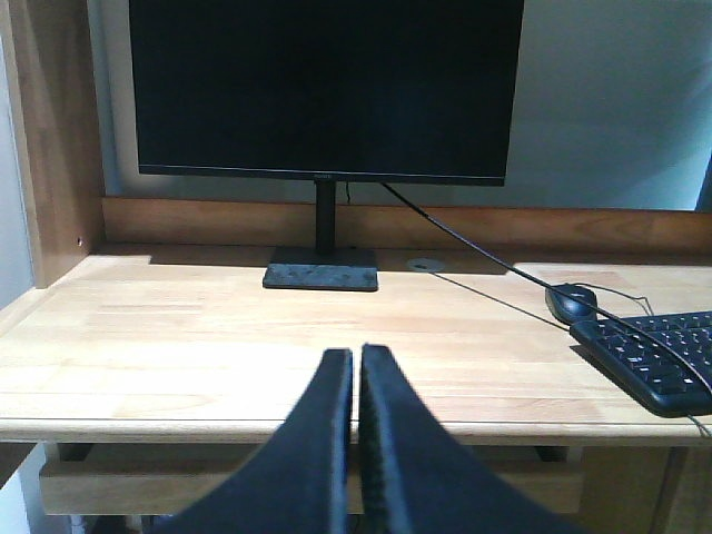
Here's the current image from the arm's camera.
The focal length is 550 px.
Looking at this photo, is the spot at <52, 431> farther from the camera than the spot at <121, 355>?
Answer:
No.
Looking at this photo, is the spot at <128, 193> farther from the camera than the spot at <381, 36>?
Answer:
Yes.
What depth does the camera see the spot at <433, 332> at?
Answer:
27.6 inches.
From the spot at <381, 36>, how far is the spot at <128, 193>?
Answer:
20.9 inches.
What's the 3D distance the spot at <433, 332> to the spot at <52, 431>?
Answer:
16.7 inches.
